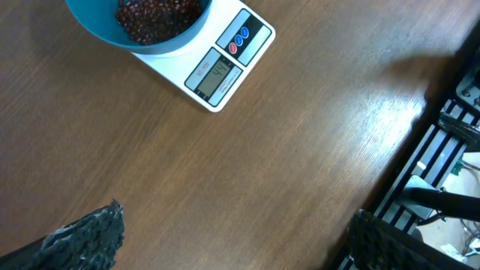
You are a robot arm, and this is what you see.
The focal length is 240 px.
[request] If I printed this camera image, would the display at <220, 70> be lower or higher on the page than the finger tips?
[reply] In the camera image, the display at <220, 70> appears higher than the finger tips.
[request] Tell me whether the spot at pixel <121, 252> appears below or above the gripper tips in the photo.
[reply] In the photo, the spot at pixel <121, 252> is below the gripper tips.
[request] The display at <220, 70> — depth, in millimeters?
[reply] 344 mm from the camera.
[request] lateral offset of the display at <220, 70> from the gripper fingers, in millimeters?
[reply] About 28 mm to the left.
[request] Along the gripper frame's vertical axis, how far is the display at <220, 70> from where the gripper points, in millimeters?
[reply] Estimate: 4 mm up.
